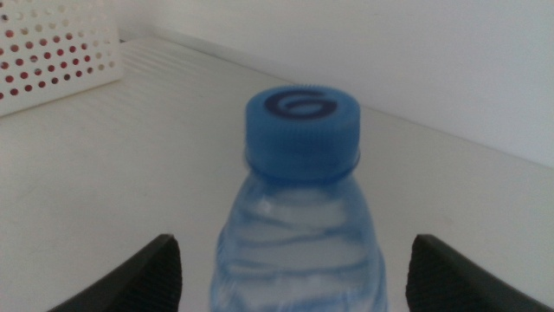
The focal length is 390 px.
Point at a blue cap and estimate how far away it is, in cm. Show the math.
Position in the image: (303, 117)
Edges: (246, 133), (358, 133)
Apparent size = 358 - 246 = 112 px
True size: about 12.2 cm
Distance = focal length * true size / apparent size = 390 * 12.2 / 112 = 42.5 cm
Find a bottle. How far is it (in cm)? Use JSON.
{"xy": [299, 258], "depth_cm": 28.0}
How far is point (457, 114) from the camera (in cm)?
41.5
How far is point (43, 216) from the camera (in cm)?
31.6
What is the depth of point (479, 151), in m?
0.404
